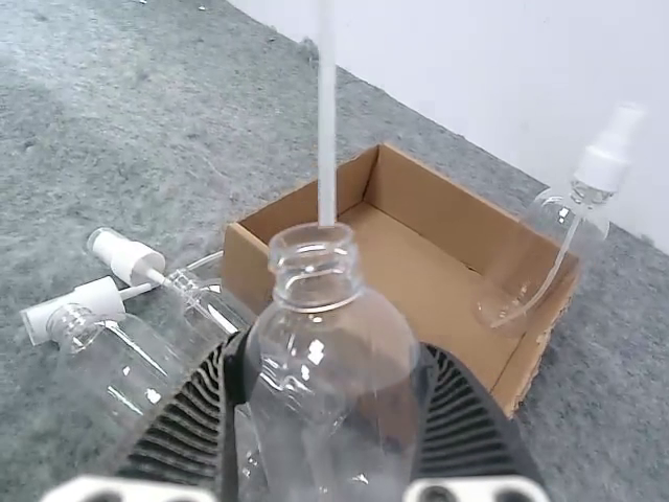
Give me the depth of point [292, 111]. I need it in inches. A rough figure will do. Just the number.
18
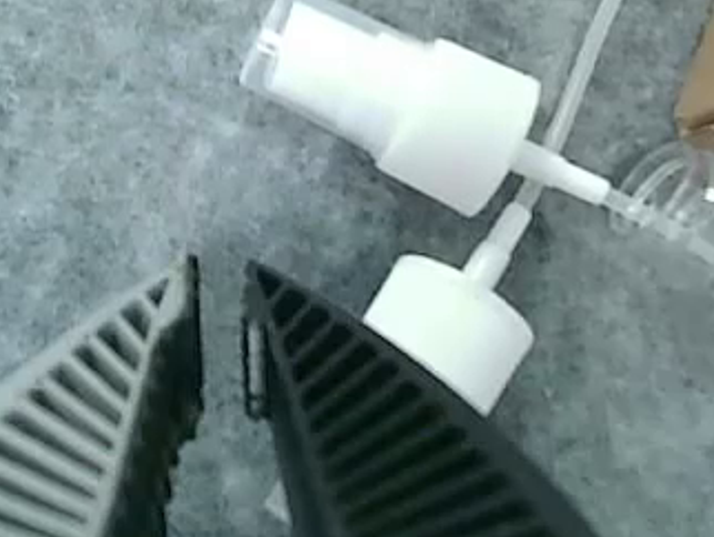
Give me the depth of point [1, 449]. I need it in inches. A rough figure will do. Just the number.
4
